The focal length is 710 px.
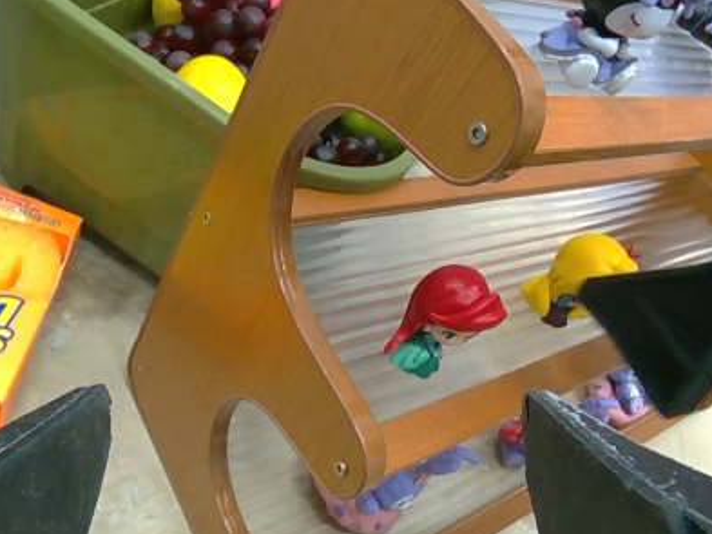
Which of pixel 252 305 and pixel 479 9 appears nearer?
pixel 479 9

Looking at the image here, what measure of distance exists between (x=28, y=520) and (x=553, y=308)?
31.0cm

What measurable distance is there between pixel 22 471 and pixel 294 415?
7.21 inches

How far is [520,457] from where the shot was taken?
50.2cm

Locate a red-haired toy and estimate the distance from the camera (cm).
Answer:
[441, 317], 28.6 cm

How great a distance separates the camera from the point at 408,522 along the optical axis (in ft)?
1.450

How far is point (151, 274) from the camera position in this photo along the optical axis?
477 mm

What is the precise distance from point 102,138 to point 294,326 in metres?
0.191

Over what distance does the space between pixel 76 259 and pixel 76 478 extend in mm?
359

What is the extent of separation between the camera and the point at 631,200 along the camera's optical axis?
0.601 m

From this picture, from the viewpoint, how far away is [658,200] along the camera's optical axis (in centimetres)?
62.1

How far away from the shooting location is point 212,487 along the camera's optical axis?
35.2cm

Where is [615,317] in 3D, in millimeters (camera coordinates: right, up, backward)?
(116, -23, -315)

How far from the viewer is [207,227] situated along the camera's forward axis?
316mm

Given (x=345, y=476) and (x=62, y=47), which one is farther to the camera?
(x=62, y=47)

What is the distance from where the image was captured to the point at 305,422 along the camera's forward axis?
11.00 inches

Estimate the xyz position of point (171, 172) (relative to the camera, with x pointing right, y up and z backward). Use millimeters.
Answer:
(-100, 51, -385)
